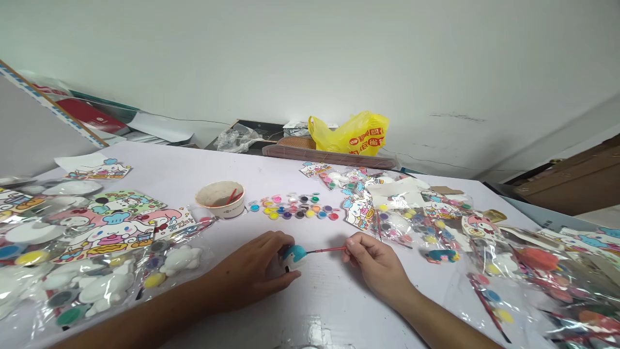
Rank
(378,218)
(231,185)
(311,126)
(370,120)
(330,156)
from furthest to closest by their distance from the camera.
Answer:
1. (311,126)
2. (370,120)
3. (330,156)
4. (378,218)
5. (231,185)

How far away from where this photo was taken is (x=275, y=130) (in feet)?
2.949

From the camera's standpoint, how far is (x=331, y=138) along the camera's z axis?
1.861 feet

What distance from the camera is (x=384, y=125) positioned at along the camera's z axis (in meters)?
0.565

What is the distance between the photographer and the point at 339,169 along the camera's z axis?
0.472m

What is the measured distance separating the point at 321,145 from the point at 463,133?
40.99 inches

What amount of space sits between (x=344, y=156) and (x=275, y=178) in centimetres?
21.8

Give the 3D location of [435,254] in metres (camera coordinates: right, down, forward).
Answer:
(0.226, 0.189, 0.265)

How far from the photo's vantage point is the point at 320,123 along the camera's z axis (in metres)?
0.595

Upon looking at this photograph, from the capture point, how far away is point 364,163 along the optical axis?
1.598 feet

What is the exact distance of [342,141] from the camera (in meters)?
0.573

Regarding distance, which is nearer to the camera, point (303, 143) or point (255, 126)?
point (303, 143)

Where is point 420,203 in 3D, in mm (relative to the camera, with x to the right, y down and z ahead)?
(243, 87, 322)

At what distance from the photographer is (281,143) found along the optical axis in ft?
2.239

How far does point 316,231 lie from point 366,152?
1.655ft

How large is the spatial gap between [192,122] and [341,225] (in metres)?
1.229

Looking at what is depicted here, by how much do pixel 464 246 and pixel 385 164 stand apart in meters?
0.307

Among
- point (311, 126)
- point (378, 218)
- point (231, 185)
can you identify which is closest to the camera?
point (231, 185)

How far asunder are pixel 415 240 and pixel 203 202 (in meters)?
0.418

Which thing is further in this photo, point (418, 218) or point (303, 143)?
point (303, 143)

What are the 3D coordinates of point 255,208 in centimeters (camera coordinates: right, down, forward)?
(-10.5, 9.9, 31.8)

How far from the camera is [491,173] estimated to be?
130.8 cm

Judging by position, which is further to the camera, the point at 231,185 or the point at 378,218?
the point at 378,218
